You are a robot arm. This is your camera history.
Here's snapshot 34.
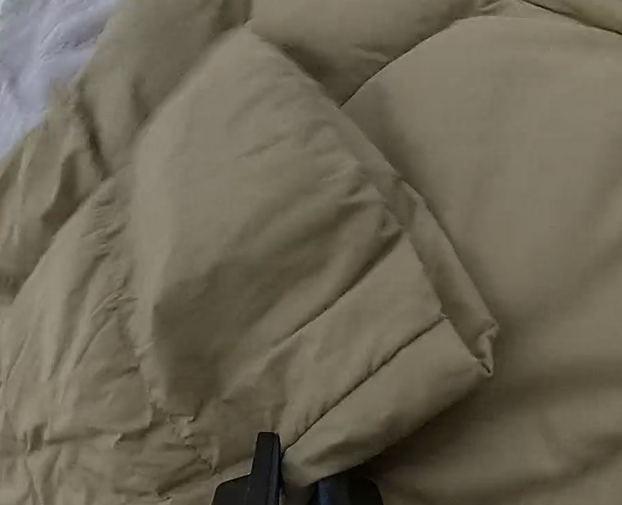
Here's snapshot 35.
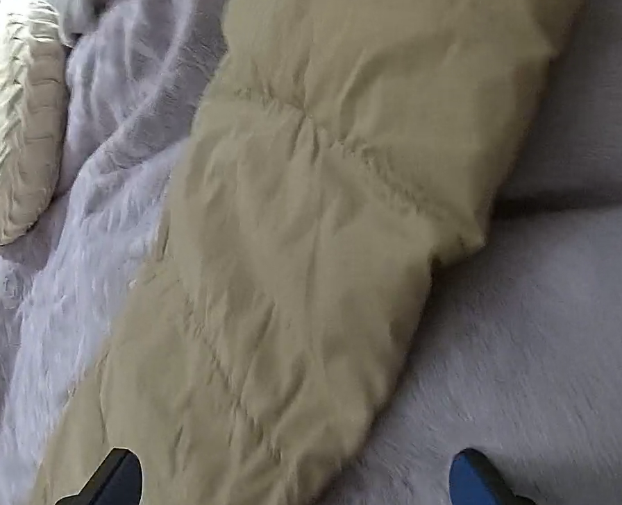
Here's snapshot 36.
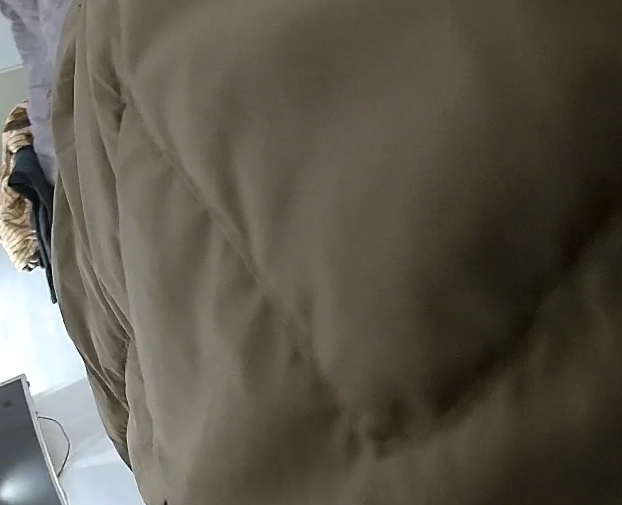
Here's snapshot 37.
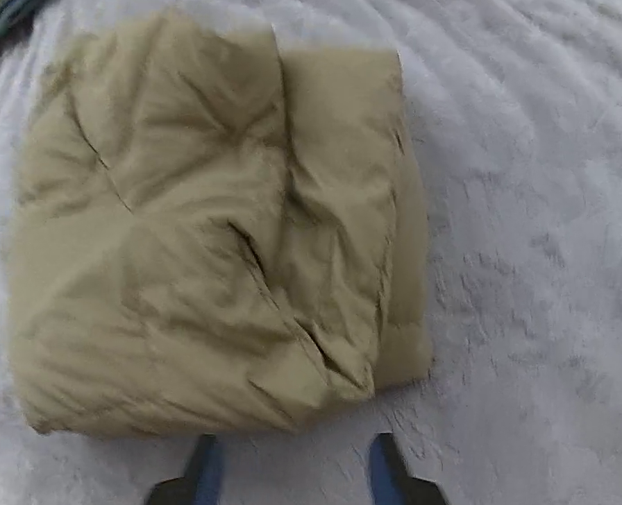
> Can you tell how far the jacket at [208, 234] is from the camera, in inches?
approx. 8.4 inches
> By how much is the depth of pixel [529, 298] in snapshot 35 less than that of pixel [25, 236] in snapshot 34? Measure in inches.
2.8 inches
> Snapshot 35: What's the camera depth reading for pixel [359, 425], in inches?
approx. 5.3 inches
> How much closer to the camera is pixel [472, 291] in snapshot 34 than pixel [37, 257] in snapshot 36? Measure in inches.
41.3 inches
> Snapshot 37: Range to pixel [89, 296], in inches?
approx. 8.6 inches
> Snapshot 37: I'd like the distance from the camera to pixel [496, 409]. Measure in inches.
approx. 9.3 inches
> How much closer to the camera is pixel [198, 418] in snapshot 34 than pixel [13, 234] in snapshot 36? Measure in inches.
36.1 inches
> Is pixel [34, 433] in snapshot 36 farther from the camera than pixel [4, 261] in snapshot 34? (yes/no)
yes
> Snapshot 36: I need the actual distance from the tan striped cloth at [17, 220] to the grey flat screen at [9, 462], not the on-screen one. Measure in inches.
approx. 41.2 inches
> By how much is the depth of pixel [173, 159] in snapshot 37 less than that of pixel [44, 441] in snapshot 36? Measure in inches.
45.8 inches
